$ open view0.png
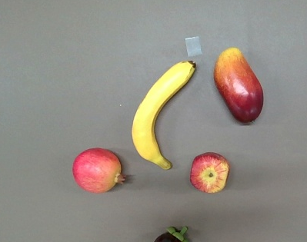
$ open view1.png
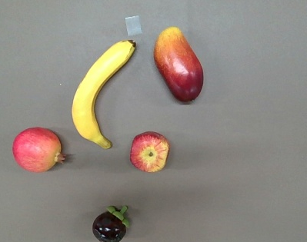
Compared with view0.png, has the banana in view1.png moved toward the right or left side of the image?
Left
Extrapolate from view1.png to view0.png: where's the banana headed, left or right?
Right
